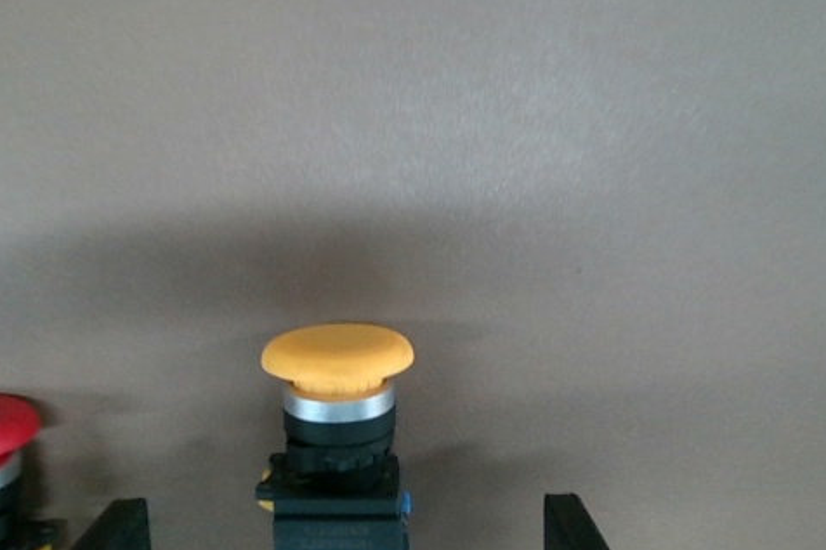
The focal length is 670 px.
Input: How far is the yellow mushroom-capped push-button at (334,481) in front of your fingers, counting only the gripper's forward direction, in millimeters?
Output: 12 mm
